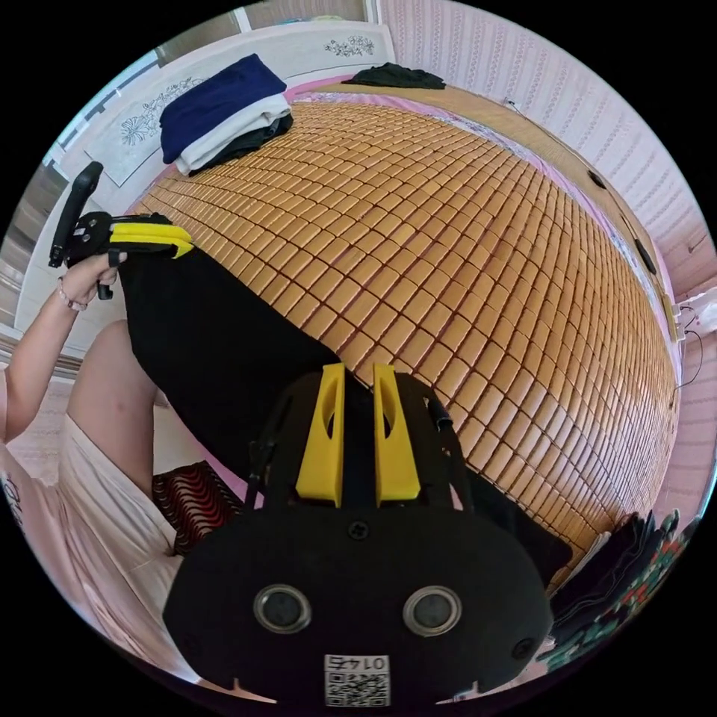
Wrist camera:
Along the camera's viewing axis, point (418,299) is 22.4 cm out.
From the camera's viewpoint, the farther of point (323,198) and point (512,373) is point (323,198).
Point (272,380) sits 21.3 cm from the camera.
In camera coordinates, point (362,331) has a depth of 22.2 cm.
Measured from the camera, point (399,331) is 21.9 cm away.
